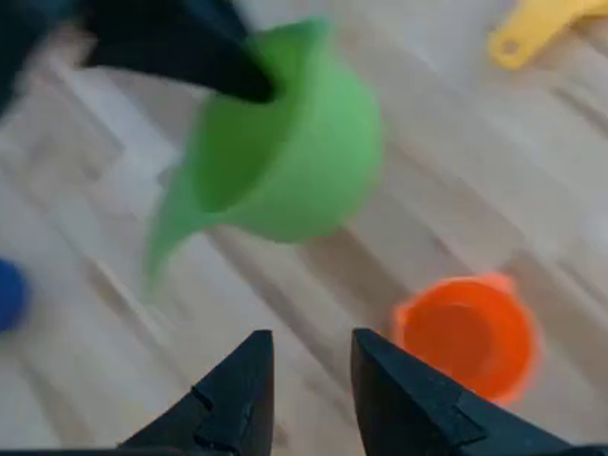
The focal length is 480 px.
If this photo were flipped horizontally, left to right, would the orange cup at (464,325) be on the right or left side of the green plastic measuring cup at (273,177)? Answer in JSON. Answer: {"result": "left"}
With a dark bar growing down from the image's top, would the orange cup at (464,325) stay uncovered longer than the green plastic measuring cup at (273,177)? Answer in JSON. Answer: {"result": "yes"}
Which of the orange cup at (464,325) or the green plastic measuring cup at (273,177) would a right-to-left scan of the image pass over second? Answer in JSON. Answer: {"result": "the green plastic measuring cup"}
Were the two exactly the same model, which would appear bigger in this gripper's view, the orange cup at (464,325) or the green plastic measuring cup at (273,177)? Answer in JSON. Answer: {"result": "the green plastic measuring cup"}
